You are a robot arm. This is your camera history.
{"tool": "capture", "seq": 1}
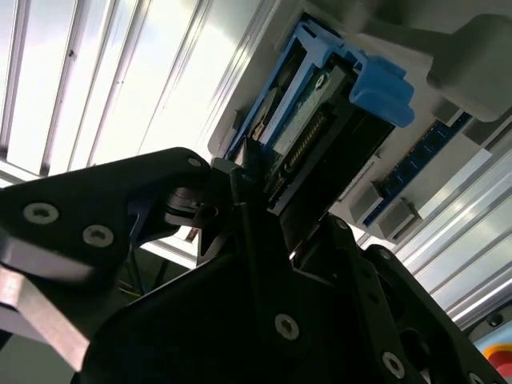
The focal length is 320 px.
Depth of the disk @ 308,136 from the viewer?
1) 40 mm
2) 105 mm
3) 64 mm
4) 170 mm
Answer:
2)
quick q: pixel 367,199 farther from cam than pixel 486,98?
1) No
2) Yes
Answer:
2)
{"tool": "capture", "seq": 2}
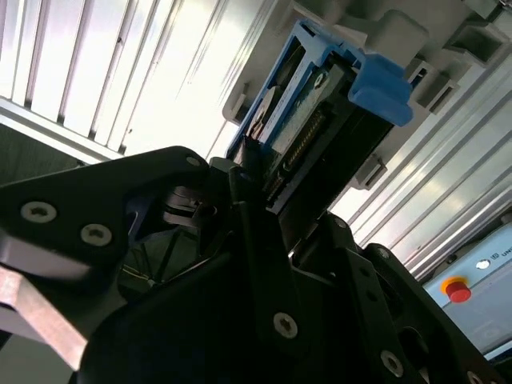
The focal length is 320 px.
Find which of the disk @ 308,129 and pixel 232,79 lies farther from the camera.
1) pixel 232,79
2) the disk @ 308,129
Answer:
1)
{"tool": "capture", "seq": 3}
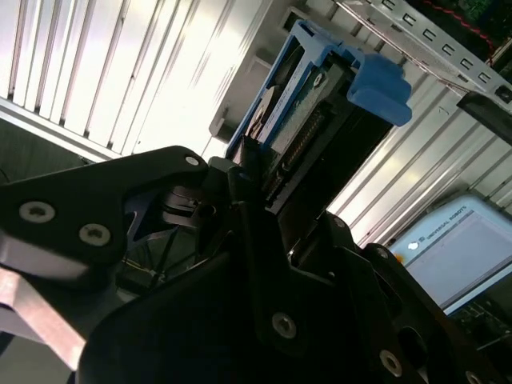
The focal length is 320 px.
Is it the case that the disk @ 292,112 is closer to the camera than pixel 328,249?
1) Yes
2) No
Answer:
2)
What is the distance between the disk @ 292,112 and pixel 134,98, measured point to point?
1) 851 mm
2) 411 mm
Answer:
2)
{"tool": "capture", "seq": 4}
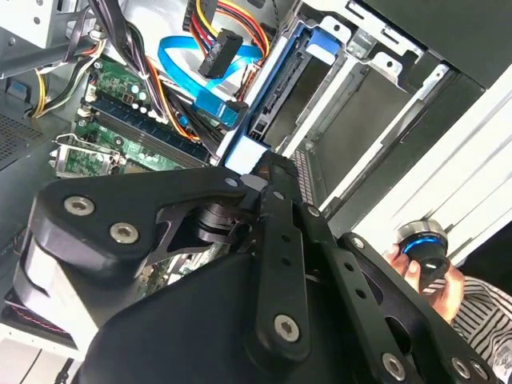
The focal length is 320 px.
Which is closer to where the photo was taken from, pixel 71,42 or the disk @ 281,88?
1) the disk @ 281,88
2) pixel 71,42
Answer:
1)
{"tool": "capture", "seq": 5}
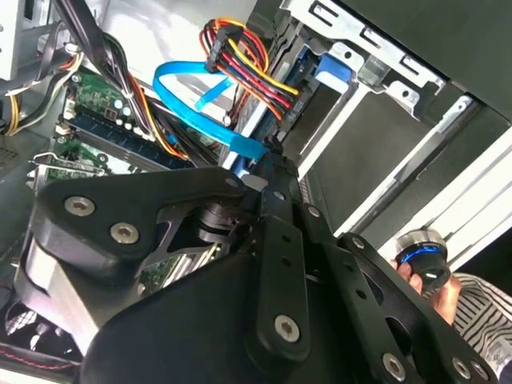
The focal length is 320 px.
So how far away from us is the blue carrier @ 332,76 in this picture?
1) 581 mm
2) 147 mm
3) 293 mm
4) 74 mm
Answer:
2)
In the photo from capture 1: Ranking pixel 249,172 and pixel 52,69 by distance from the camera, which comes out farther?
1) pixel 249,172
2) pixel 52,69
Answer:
2)
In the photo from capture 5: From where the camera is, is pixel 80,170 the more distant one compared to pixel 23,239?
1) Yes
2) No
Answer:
2)
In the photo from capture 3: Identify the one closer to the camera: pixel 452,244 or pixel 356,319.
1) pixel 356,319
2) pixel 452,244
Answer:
1)
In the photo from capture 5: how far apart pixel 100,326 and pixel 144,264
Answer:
15 mm
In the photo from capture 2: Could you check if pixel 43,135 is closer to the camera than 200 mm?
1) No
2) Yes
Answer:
1)
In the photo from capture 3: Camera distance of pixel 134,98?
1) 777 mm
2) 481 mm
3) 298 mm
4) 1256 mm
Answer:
2)
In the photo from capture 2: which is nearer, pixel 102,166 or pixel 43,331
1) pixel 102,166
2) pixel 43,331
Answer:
2)
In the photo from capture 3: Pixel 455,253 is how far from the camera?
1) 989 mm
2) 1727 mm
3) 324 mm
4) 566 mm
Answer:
4)
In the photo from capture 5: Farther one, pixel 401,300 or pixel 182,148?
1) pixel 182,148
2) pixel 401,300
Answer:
1)
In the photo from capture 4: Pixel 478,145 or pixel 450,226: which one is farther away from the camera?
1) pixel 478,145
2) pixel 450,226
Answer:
2)
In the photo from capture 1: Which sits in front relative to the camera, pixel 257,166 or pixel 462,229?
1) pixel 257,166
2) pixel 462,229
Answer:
1)
